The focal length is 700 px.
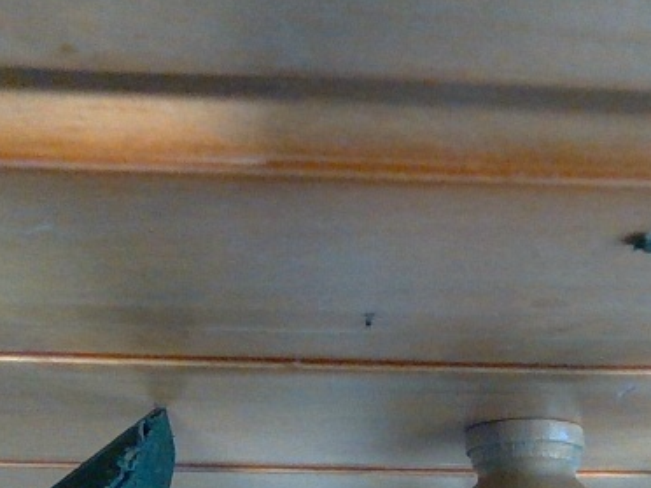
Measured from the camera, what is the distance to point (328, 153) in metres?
0.055

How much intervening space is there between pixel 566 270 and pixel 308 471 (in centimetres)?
8.6

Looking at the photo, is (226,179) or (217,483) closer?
(226,179)

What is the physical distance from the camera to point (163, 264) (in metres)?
0.066

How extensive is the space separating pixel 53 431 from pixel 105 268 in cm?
5.8

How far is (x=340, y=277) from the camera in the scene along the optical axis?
0.214ft

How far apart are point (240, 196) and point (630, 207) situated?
0.105 ft

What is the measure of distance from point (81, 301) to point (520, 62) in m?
0.051

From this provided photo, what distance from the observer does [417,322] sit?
0.073 metres

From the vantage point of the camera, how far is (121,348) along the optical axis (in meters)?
0.086

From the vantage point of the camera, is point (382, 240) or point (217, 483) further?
point (217, 483)

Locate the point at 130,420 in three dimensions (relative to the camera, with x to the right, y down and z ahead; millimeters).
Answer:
(-30, 27, 108)

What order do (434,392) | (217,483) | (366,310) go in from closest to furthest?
1. (366,310)
2. (434,392)
3. (217,483)

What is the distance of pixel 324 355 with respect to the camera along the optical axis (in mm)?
83

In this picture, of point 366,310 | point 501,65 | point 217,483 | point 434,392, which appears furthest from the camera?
point 217,483

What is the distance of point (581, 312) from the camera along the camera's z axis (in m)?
0.070

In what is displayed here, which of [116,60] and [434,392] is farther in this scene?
[434,392]

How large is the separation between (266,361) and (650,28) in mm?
59

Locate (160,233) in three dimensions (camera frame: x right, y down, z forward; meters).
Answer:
(-0.014, -0.001, 0.062)

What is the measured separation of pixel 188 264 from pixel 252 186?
0.013 meters

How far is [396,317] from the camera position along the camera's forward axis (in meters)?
0.072

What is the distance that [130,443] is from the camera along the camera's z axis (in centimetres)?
9.1

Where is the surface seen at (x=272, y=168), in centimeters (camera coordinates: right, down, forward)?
(-0.4, -0.6, 5.6)
